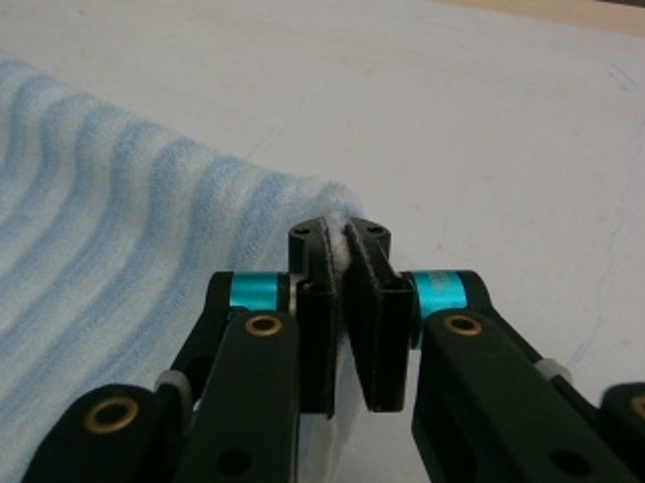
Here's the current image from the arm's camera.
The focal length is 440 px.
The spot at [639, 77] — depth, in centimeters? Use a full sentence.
From the lens, the spot at [639, 77] is about 20.2 centimetres away.
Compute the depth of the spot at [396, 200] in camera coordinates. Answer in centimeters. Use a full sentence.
The spot at [396, 200] lies at roughly 16.5 centimetres from the camera.
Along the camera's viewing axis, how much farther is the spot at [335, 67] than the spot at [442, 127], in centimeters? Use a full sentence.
Measured from the camera, the spot at [335, 67] sits behind the spot at [442, 127] by 3.1 centimetres.
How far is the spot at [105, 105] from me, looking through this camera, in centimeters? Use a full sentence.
From the lens, the spot at [105, 105] is about 16.7 centimetres away.
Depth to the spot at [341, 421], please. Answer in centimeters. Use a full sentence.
In camera coordinates, the spot at [341, 421] has a depth of 10.1 centimetres.
